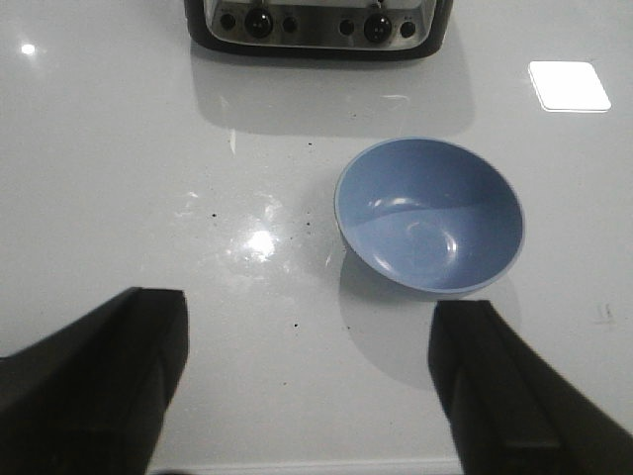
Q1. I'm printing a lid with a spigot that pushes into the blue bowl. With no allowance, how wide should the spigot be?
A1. Approximately 125 millimetres.

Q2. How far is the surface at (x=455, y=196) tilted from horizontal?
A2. Approximately 60 degrees.

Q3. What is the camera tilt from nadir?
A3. Approximately 32 degrees.

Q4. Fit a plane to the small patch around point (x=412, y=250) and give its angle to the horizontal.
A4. Approximately 1 degree.

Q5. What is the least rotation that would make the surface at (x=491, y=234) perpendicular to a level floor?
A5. Approximately 28 degrees.

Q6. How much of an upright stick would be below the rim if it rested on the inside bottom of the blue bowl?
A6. Approximately 51 millimetres.

